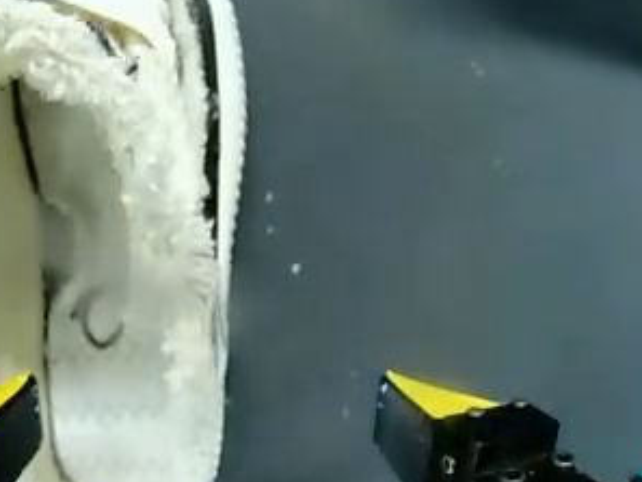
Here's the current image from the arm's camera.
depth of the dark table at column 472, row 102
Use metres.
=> Approx. 0.209 m.
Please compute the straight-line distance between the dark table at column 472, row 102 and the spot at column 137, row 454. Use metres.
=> Approx. 0.215 m.
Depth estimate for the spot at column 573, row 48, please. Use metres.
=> Approx. 0.231 m.
